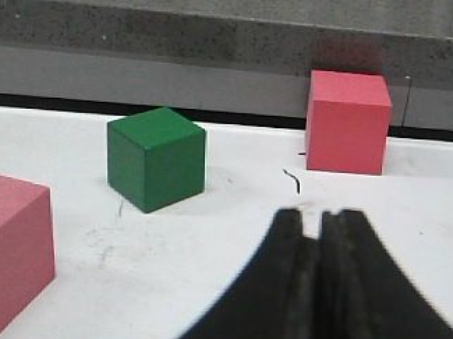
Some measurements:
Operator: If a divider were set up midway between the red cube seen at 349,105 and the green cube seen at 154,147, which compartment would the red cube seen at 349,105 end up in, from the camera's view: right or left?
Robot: right
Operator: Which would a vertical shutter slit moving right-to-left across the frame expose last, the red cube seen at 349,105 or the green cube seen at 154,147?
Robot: the green cube
